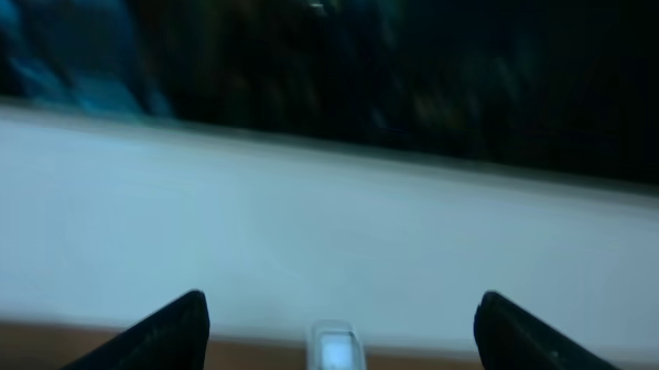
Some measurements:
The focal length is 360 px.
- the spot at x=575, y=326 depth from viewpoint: 70.8 centimeters
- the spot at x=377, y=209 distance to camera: 57.8 centimeters
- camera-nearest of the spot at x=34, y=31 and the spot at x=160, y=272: the spot at x=34, y=31
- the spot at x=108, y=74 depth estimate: 51.2 centimeters
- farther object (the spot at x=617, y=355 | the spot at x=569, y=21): the spot at x=617, y=355
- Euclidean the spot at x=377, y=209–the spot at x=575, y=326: 50.9 centimeters
